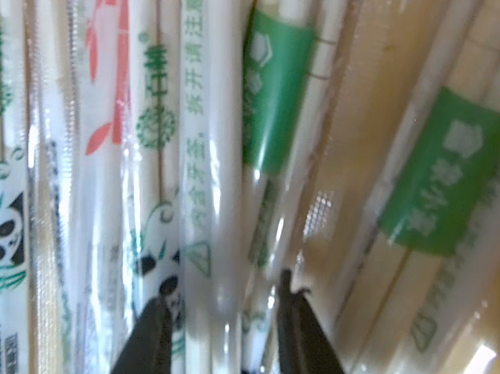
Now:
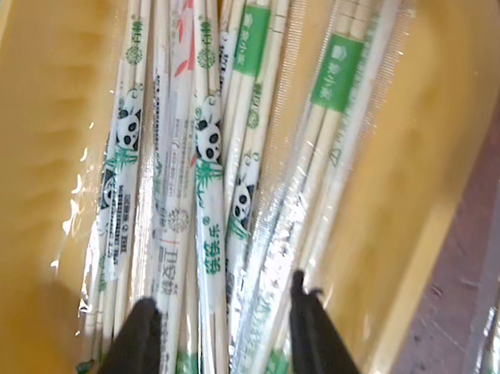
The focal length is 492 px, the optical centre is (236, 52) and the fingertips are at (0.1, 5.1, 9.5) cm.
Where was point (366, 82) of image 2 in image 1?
out of view
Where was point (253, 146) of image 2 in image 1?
[256, 298]
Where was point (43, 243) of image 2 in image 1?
out of view
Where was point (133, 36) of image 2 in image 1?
out of view
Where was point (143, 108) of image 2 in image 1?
[27, 191]
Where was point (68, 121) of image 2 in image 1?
out of view
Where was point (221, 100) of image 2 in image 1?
[186, 211]
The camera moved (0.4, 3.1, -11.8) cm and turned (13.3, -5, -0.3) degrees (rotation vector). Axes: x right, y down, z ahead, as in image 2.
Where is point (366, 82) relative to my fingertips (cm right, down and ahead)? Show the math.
Same point in image 1: out of view, so can't triangulate
Depth by eye: about 18.8 cm
Right of the camera = (x - centre x) * depth / focal length = (366 - 236) * 18.8 / 492 = 5.0 cm
Down from the camera = (y - centre y) * depth / focal length = (82 - 52) * 18.8 / 492 = 1.1 cm
Offset = (right, down, depth) - fingertips = (5.0, 1.1, 18.8) - (0.1, 5.1, 9.5) = (4.9, -4.0, 9.3) cm
Between the fingers? no
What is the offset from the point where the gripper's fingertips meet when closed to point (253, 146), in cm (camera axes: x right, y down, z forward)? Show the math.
Same point in image 1: (256, 298)
Lens distortion: small
Corrected for the turn = (256, 298) rotated by (-13.3, 5, 0.3) degrees = (305, 466)
Shift in y = 466 - 146 = 320 px
Pixels from centre = 466 - 52 = 414 px
Depth = (focal length * move down - pixels from centre * move ahead) / shift = (492 * 3.1 - 414 * (-11.8)) / 320 = (1525.2 - (-4885.2)) / 320 = 6410.4 / 320 = 20.0 cm
Right of the camera: about 0.7 cm
Down from the camera: about 3.6 cm
Offset = (right, down, depth) - fingertips = (0.7, 3.6, 20.0) - (0.1, 5.1, 9.5) = (0.6, -1.5, 10.5) cm
Between the fingers? no
